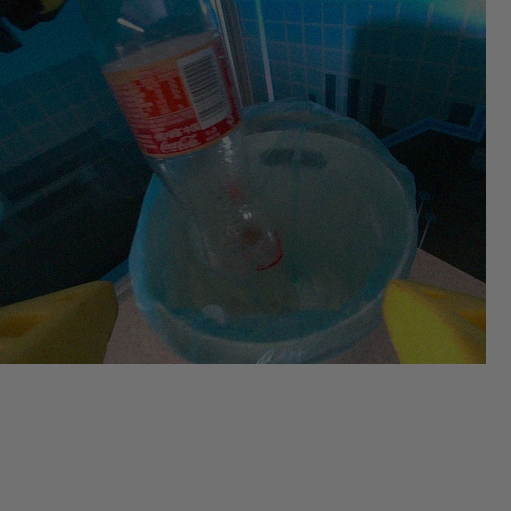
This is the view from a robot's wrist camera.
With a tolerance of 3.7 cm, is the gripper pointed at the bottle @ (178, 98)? no
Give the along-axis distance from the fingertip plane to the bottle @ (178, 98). 7.3 cm
